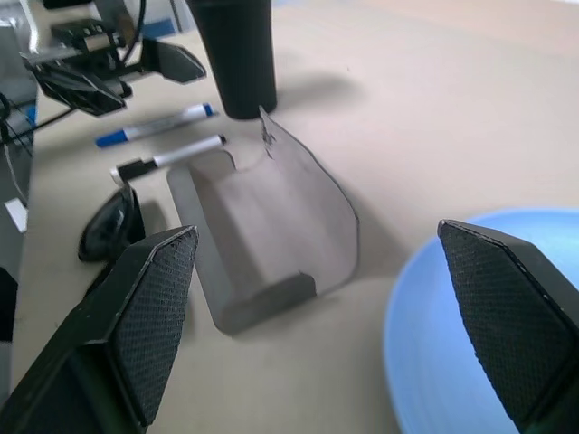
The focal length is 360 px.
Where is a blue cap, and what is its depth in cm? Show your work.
Location: (118, 137)
Edge pixels: (97, 144), (126, 135)
Size in the image = sqrt((126 - 97)^2 + (144 - 135)^2) = 30 px
Physical size: about 3.3 cm
Distance = focal length * physical size / size in the image = 360 * 3.3 / 30 = 39.6 cm
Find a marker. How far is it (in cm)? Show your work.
Location: (200, 112)
Edge pixels: (97, 144), (210, 108)
Size in the image = sqrt((210 - 97)^2 + (144 - 108)^2) = 119 px
Physical size: about 13.1 cm
Distance = focal length * physical size / size in the image = 360 * 13.1 / 119 = 39.6 cm
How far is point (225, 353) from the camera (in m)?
0.20
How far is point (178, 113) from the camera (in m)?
0.42
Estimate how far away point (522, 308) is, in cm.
6.7
